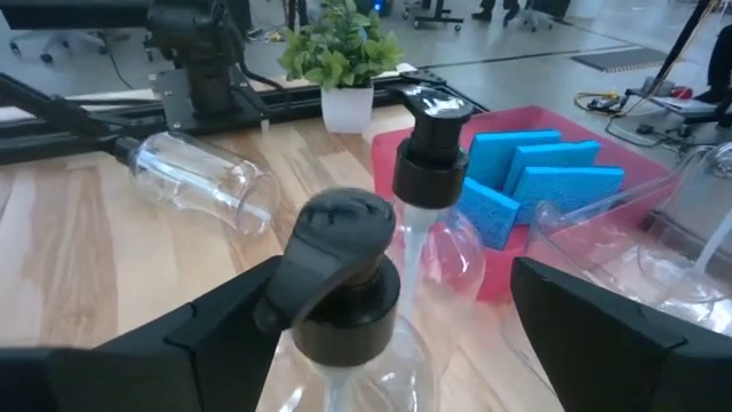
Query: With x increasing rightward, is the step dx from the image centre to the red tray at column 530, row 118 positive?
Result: yes
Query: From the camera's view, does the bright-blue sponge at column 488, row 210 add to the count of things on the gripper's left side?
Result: no
